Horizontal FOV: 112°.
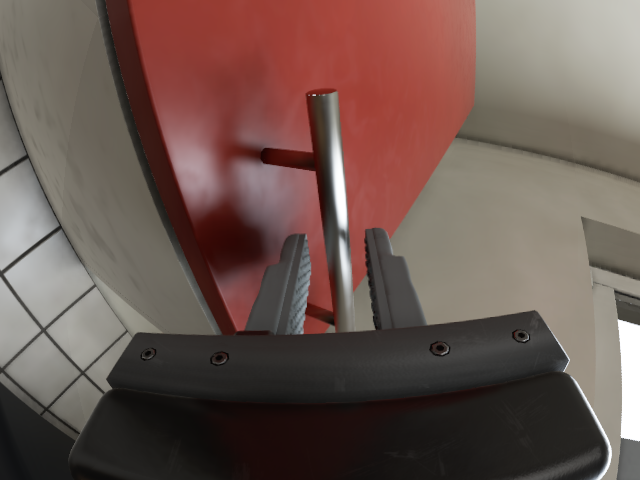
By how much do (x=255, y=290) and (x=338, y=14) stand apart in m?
0.165

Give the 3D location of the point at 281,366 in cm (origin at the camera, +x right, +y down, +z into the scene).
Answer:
(-0.8, 2.8, 6.8)

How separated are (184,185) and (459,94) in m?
0.588

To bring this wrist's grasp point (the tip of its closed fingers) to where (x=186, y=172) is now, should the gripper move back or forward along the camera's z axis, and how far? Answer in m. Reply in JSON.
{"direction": "back", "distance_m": 0.052}

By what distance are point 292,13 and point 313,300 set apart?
0.176 metres

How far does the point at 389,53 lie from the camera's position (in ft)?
0.768

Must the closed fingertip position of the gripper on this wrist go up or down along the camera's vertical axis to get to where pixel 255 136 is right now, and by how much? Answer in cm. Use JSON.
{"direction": "up", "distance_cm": 4.9}

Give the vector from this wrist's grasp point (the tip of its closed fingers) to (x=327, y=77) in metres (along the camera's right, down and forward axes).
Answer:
(-0.004, -0.096, 0.007)

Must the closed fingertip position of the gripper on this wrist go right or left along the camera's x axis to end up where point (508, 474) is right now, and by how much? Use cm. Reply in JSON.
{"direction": "right", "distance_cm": 2.2}

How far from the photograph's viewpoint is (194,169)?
11.4 cm

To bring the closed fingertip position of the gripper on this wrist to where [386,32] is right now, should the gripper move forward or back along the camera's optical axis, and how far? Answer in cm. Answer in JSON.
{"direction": "forward", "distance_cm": 5.7}

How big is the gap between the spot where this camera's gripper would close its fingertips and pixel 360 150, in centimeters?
9.7

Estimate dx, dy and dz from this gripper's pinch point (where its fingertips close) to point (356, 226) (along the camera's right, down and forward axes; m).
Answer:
(0.020, -0.015, 0.092)

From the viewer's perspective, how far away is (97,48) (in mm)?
87

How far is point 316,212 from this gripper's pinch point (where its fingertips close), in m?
0.041

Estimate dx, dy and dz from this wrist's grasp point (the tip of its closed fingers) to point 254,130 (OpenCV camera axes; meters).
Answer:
(-0.037, -0.052, -0.028)

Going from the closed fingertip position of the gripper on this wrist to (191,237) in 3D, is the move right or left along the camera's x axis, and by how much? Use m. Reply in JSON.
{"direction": "left", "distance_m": 0.060}

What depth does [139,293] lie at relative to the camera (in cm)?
23.5

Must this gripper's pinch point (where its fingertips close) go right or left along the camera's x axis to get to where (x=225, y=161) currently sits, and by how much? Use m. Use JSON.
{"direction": "left", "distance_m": 0.047}

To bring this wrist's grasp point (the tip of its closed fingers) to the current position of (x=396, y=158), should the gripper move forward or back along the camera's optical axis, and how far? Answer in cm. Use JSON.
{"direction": "forward", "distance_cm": 13.7}
